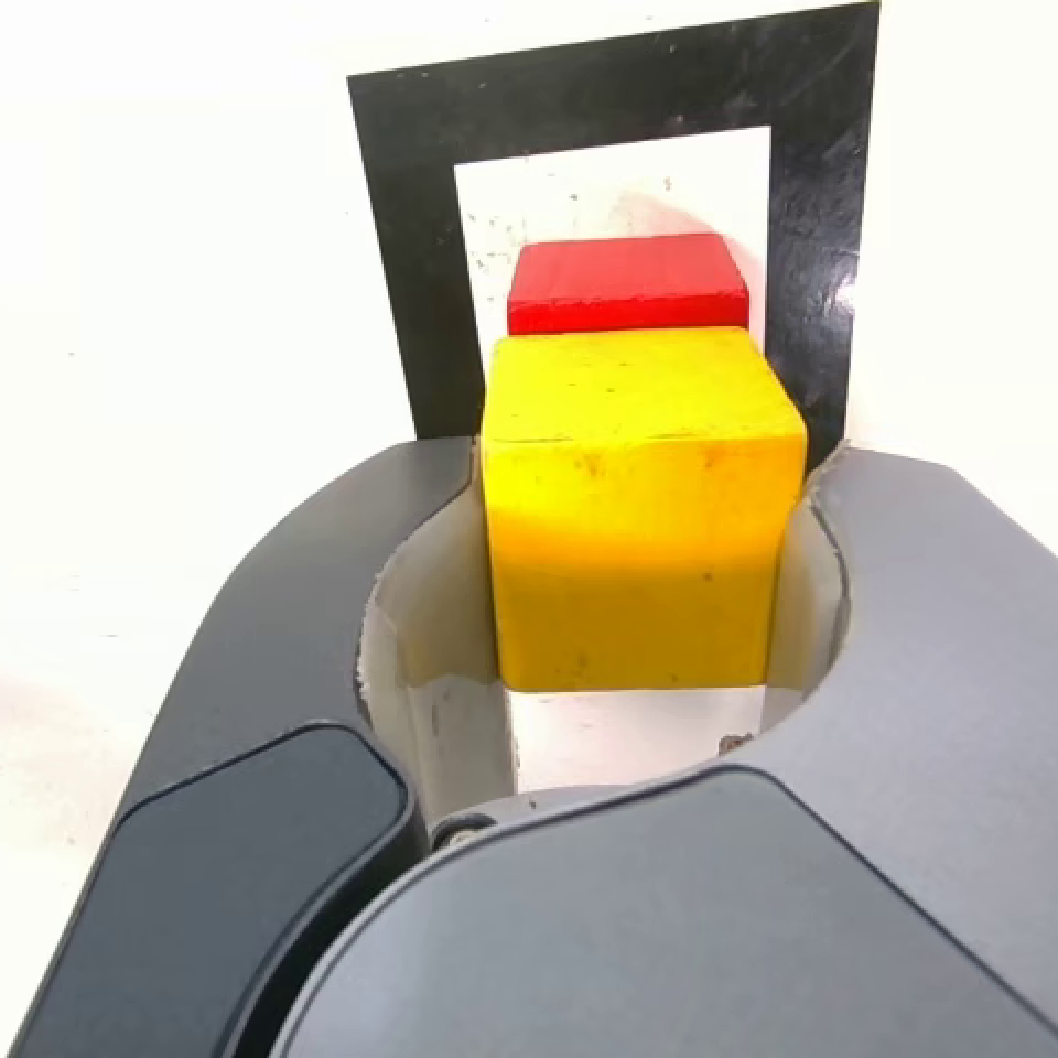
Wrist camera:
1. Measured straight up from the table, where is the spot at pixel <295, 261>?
It's 0.0cm up.
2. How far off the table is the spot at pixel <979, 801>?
It's 13.9cm up.
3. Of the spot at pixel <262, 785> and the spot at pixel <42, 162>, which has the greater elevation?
The spot at pixel <262, 785> is higher.
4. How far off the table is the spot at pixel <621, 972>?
Its height is 15.2cm.
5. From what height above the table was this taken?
The camera is at 18.2cm.
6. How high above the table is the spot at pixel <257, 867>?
Its height is 14.3cm.
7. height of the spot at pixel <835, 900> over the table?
Its height is 14.7cm.
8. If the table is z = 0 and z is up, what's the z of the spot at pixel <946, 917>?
It's 14.8cm up.
